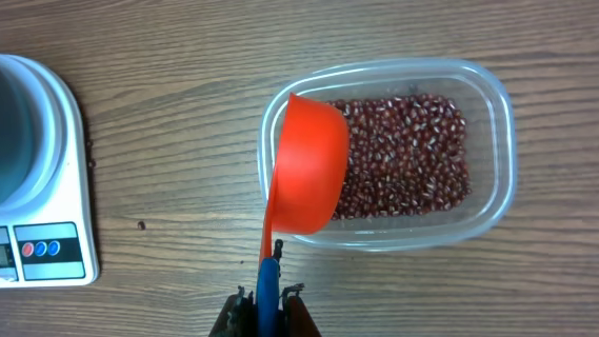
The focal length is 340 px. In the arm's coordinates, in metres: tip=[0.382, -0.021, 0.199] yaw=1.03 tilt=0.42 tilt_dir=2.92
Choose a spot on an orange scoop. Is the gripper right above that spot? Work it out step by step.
Orange scoop: pixel (315, 167)
Where the gripper would land: (304, 234)
Offset right in the picture ≈ 0.009 m
Offset up in the picture ≈ 0.041 m
Picture right, in the arm's axes = (cos(yaw), sin(yaw)) = (cos(1.03), sin(1.03)) = (0.515, 0.857)
Picture up, in the arm's axes = (-sin(yaw), cos(yaw)) = (-0.857, 0.515)
Move = offset right * picture right + offset up * picture up = 0.009 * (0.515, 0.857) + 0.041 * (-0.857, 0.515) = (-0.031, 0.029) m
Goal = tip + move = (0.382, -0.021) + (-0.031, 0.029) = (0.351, 0.008) m
Distance to move = sqrt((-0.031)^2 + 0.029^2) = 0.042 m
Lined up (within 0.02 m)? 0.042 >= 0.02, so no
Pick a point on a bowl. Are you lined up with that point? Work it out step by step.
Bowl: pixel (3, 156)
Where the gripper would land: (304, 234)
Offset right in the picture ≈ -0.226 m
Offset up in the picture ≈ 0.052 m
Picture right, in the arm's axes = (cos(yaw), sin(yaw)) = (cos(1.03), sin(1.03)) = (0.515, 0.857)
Picture up, in the arm's axes = (-sin(yaw), cos(yaw)) = (-0.857, 0.515)
Move = offset right * picture right + offset up * picture up = -0.226 * (0.515, 0.857) + 0.052 * (-0.857, 0.515) = (-0.161, -0.167) m
Goal = tip + move = (0.382, -0.021) + (-0.161, -0.167) = (0.221, -0.188) m
Distance to move = sqrt((-0.161)^2 + (-0.167)^2) = 0.232 m
Lined up (within 0.02 m)? 0.232 >= 0.02, so no
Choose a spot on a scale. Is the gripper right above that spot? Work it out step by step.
Scale: pixel (22, 246)
Where the gripper would land: (304, 234)
Offset right in the picture ≈ -0.273 m
Offset up in the picture ≈ -0.031 m
Picture right, in the arm's axes = (cos(yaw), sin(yaw)) = (cos(1.03), sin(1.03)) = (0.515, 0.857)
Picture up, in the arm's axes = (-sin(yaw), cos(yaw)) = (-0.857, 0.515)
Move = offset right * picture right + offset up * picture up = -0.273 * (0.515, 0.857) + (-0.031) * (-0.857, 0.515) = (-0.114, -0.250) m
Goal = tip + move = (0.382, -0.021) + (-0.114, -0.250) = (0.268, -0.271) m
Distance to move = sqrt((-0.114)^2 + (-0.250)^2) = 0.275 m
Lined up (within 0.02 m)? 0.275 >= 0.02, so no
